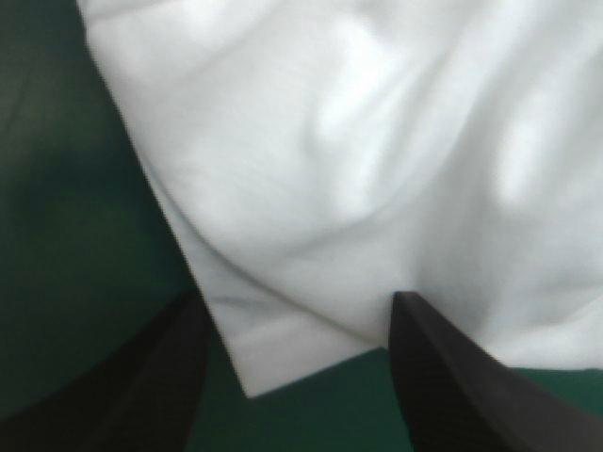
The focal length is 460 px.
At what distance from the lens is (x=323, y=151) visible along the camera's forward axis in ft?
0.334

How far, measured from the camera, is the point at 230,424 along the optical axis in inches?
5.87

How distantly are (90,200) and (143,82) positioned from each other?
32mm

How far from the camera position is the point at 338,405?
0.150 metres

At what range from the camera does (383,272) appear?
117mm

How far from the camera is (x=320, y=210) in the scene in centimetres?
10.3

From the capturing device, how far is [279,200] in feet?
0.335

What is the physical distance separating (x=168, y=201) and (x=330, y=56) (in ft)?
0.157

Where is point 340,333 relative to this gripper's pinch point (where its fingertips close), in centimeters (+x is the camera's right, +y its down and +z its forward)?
(1.0, 0.5, 0.9)

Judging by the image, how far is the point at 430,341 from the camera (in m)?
0.091

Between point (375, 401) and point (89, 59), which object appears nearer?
point (89, 59)

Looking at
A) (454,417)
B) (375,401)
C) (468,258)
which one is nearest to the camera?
(454,417)

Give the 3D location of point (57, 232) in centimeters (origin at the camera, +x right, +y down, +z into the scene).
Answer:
(-5.7, 0.7, 11.2)

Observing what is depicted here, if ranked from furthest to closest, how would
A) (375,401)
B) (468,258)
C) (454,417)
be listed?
(375,401), (468,258), (454,417)

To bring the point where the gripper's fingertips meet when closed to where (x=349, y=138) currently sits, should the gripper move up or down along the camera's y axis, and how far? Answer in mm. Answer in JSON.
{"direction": "up", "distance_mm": 46}

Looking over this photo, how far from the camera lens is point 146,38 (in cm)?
9.3

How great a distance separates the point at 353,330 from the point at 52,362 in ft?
0.274

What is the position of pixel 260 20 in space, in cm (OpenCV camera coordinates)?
(-0.8, -3.8, 9.6)

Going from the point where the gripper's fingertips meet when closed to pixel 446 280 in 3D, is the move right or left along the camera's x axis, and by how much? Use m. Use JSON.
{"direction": "right", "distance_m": 0.035}

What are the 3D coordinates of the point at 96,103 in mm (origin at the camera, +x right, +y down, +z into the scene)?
(-43, -21, 100)

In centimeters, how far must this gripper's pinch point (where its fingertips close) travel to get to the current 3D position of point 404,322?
2.7

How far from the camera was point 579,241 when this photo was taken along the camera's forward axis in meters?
0.105

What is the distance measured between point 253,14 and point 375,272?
0.216ft

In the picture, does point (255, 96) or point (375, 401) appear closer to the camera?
point (255, 96)

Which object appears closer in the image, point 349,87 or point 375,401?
point 349,87

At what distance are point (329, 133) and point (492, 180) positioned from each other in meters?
0.039

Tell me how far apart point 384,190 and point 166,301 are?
6.5 centimetres
